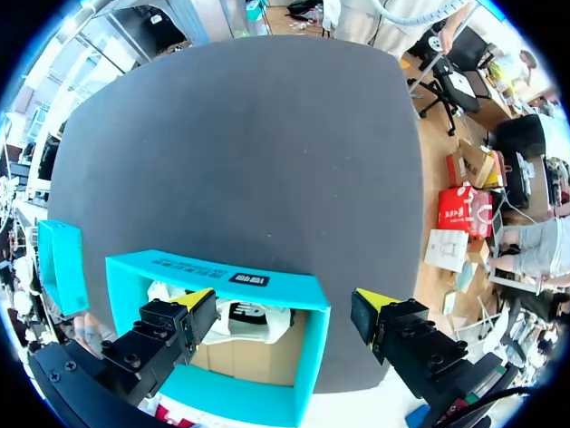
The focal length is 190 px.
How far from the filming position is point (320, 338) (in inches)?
7.94

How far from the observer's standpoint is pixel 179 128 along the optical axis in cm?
37.4

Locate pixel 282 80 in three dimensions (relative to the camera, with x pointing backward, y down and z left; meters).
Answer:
(-0.372, -0.315, 0.006)

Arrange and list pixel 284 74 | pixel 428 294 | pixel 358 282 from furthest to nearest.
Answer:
1. pixel 428 294
2. pixel 284 74
3. pixel 358 282

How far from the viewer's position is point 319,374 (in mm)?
324

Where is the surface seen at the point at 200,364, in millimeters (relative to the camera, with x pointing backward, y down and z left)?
(-328, 365, 207)

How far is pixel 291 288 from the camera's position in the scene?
0.255 meters

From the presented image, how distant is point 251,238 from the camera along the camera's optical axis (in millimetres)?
351

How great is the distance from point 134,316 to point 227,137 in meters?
0.438

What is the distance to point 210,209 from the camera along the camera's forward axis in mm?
358

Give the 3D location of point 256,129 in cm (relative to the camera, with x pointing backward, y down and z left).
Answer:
(-36.5, -17.4, 5.8)

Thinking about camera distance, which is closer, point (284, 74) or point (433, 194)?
point (284, 74)

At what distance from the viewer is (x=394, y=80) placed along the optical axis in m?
0.363

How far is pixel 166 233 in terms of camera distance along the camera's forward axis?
0.359m

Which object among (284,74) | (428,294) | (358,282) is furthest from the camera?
(428,294)

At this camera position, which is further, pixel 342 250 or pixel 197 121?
pixel 197 121

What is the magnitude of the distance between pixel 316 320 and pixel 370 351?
234mm

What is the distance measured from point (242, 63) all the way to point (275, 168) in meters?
0.326

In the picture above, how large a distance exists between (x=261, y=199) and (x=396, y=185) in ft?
0.908

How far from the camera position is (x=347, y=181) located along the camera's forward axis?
0.351 metres

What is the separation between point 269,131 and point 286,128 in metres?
0.035

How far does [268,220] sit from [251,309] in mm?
163

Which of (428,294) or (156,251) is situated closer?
(156,251)
